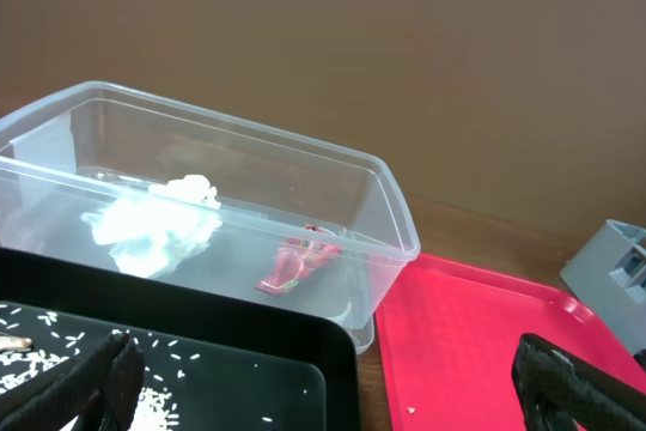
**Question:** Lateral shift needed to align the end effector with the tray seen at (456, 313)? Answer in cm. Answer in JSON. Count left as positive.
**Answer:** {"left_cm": -13.7}

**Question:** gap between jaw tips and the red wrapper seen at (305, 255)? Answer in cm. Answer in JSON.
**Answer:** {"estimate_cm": 18.6}

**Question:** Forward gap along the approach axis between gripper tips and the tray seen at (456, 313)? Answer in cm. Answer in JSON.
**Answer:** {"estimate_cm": 25.5}

